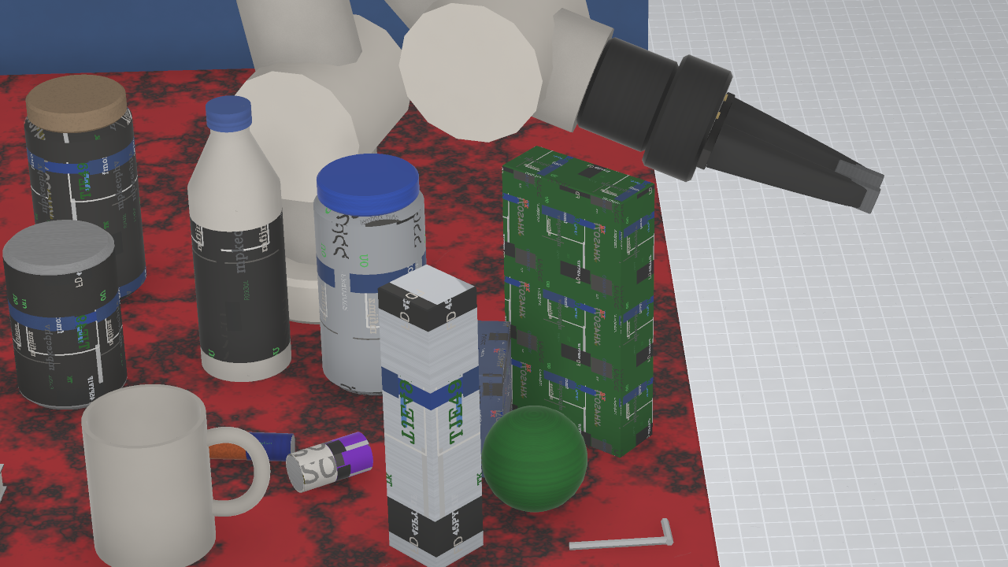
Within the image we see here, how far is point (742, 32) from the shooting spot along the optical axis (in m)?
4.296

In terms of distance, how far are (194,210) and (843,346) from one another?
1716 mm

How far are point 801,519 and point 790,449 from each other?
148 millimetres

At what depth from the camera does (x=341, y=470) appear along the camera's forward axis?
69.32 inches

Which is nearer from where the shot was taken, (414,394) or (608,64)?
(414,394)

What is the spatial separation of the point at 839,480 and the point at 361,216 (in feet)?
4.803

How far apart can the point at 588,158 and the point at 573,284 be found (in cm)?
44.0

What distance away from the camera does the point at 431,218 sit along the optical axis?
2.097 meters

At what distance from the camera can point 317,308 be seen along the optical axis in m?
1.945

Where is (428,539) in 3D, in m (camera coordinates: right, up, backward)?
(-0.046, -0.156, -1.675)

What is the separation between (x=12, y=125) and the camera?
2.258m

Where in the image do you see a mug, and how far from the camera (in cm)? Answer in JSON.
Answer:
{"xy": [158, 476], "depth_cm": 165.4}

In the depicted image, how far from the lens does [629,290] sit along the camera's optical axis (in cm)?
174.0

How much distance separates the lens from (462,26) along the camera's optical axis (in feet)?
5.878

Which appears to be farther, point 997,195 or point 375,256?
point 997,195

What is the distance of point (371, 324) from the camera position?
1.835 m

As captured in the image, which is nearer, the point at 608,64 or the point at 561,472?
the point at 561,472

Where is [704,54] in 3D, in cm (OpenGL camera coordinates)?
(30.7, 35.0, -422.4)
